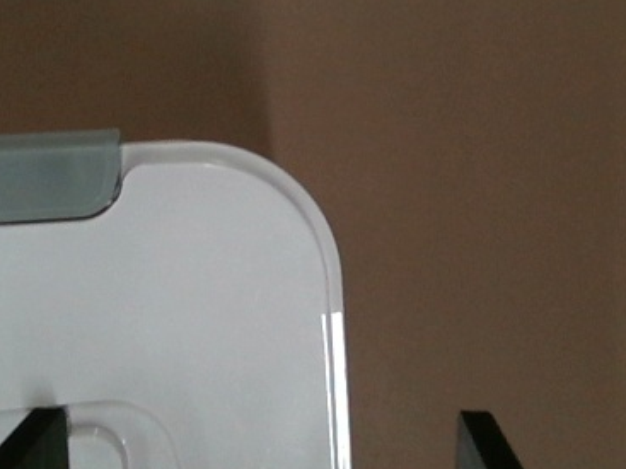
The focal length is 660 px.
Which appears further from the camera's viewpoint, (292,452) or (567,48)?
(567,48)

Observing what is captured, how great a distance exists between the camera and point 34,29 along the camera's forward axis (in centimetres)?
37.6

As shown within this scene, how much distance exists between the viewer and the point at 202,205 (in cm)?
25.6

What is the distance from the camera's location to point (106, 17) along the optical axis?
38.1 centimetres

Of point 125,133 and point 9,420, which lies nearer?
point 9,420

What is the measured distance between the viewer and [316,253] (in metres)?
0.266

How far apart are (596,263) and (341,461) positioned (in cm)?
24.8

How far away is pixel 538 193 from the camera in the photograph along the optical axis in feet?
1.406

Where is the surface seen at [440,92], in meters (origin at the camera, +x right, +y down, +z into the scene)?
(0.080, -0.089, 0.412)

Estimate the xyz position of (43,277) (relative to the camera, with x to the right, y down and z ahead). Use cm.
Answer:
(-10.3, 1.6, 25.2)

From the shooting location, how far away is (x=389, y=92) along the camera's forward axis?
408 millimetres

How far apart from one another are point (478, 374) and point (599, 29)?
0.237 m

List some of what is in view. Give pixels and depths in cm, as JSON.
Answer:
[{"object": "clip", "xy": [29, 173], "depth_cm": 23.8}]

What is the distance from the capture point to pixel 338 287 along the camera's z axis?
0.272m

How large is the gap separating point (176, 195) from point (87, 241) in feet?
0.125

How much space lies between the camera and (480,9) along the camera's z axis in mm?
409

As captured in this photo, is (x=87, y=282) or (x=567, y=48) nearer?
(x=87, y=282)

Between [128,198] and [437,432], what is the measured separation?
280 millimetres
